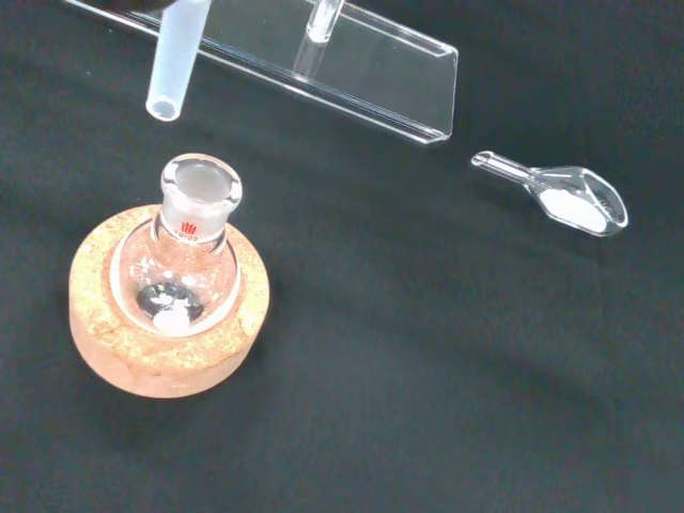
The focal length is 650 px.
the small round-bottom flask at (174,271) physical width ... 4.3 cm
